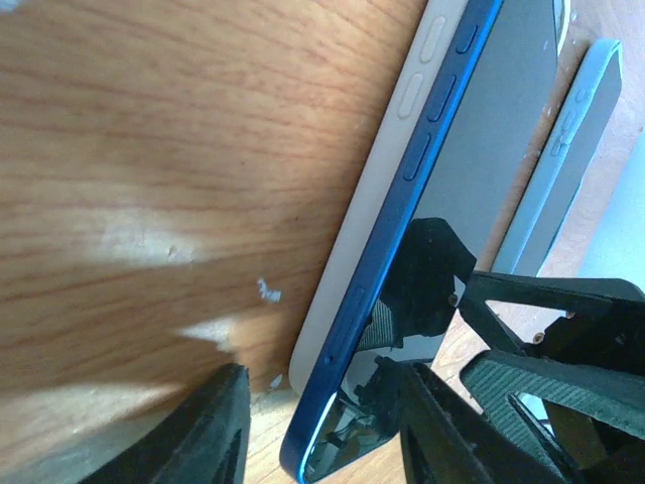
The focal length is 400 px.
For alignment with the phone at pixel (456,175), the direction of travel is right.
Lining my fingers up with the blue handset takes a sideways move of four centimetres to the right.
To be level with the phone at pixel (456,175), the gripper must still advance three centimetres.
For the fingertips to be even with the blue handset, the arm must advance three centimetres.
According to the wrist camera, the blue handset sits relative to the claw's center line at eight centimetres up.
